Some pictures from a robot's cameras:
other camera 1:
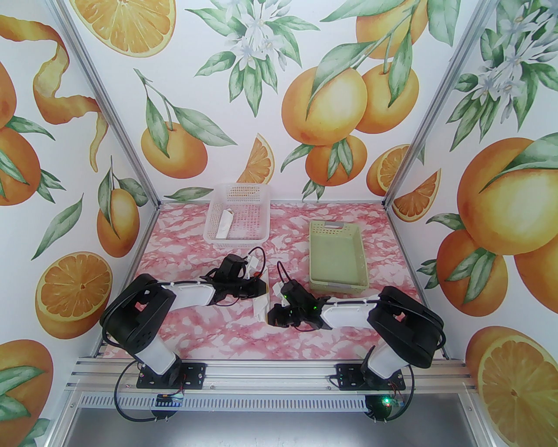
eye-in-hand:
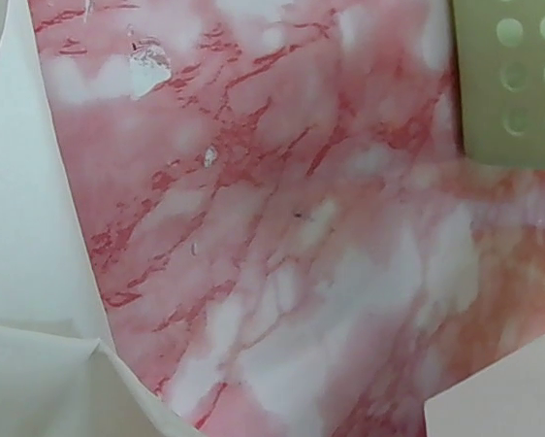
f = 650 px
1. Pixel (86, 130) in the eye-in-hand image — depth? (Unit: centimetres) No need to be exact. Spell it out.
eleven centimetres
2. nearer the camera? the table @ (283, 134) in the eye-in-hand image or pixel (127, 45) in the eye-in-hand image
pixel (127, 45) in the eye-in-hand image
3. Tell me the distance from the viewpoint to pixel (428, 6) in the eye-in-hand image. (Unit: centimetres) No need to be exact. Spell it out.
twenty centimetres
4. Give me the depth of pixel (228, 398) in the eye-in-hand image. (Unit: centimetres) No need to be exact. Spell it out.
fourteen centimetres
